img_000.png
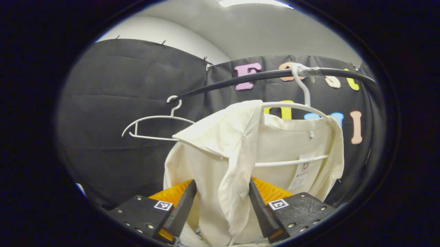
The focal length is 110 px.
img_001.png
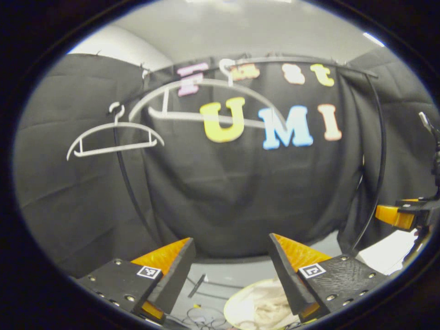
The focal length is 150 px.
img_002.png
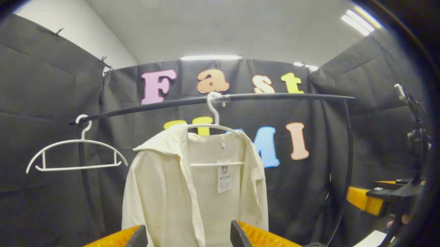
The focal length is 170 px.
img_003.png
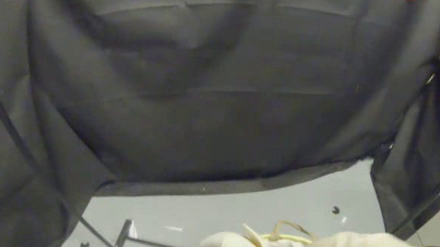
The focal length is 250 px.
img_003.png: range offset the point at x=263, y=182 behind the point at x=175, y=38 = 44.0 centimetres
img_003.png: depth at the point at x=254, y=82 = 77.8 centimetres
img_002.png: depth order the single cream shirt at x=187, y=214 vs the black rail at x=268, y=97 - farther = the black rail
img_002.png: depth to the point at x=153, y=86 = 123.9 centimetres
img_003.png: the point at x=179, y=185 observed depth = 110.4 centimetres
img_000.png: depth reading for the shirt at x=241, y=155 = 10.4 centimetres
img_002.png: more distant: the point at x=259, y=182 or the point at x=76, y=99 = the point at x=76, y=99
